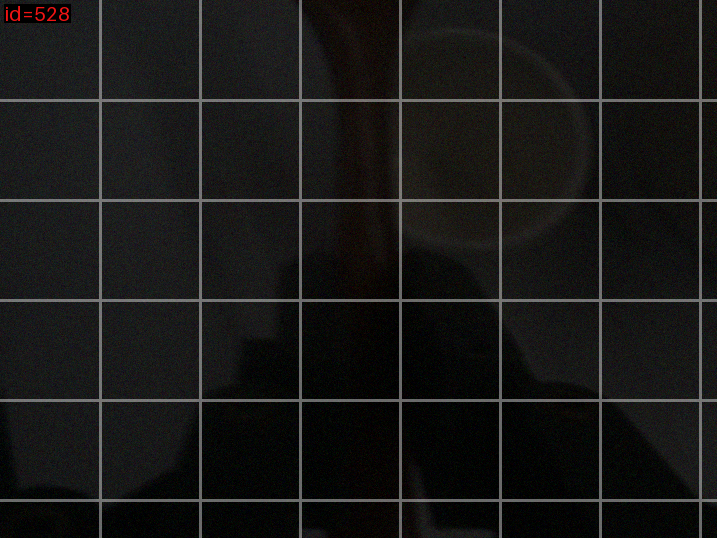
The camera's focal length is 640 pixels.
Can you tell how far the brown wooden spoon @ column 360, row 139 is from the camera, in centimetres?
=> 10.4
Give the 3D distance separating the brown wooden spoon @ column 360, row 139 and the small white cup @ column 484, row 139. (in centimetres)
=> 10.6
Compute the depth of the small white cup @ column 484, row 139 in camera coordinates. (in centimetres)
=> 20.1
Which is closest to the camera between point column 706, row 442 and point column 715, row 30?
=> point column 715, row 30
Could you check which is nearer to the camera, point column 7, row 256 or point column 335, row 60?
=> point column 335, row 60
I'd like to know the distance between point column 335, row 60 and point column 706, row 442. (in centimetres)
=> 17.7
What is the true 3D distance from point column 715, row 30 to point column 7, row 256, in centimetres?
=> 22.1
